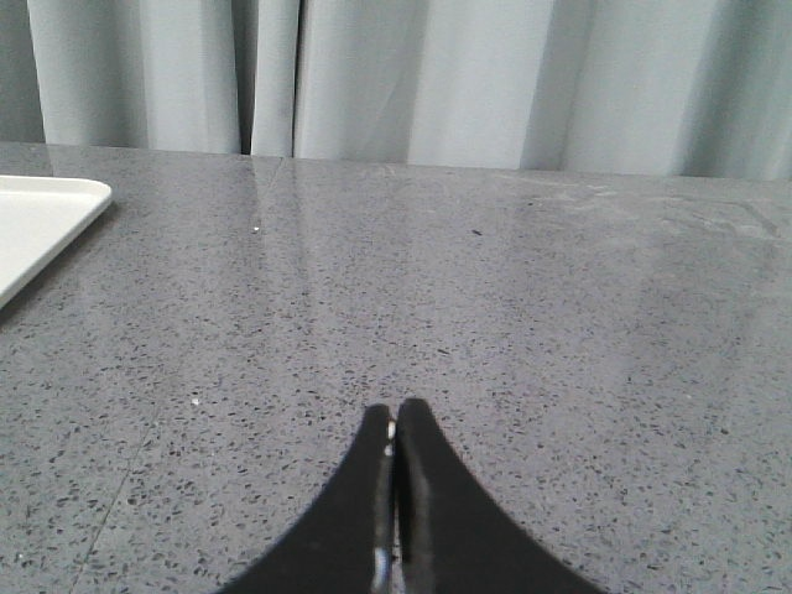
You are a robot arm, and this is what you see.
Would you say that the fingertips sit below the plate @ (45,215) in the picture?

Yes.

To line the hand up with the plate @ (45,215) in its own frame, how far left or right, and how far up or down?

Left: 242 mm and down: 33 mm.

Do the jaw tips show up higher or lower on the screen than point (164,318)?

Lower.

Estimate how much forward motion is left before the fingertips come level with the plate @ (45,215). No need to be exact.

309 mm.

